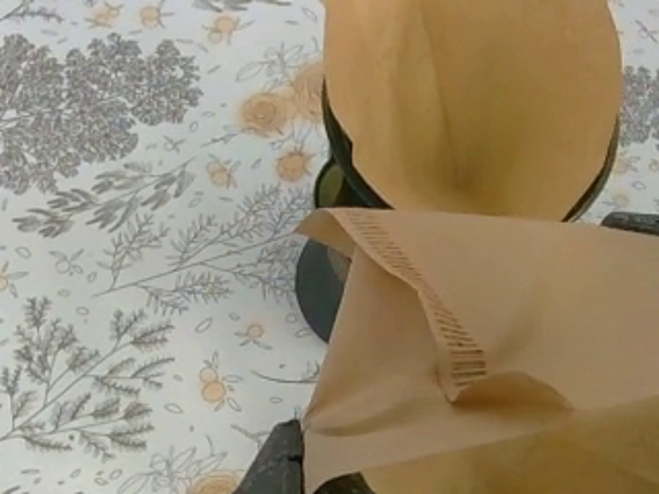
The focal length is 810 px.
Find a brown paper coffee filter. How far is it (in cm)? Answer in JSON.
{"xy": [474, 71], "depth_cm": 29.7}
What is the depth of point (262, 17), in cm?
51.8
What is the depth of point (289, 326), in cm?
47.1
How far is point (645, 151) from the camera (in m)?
0.527
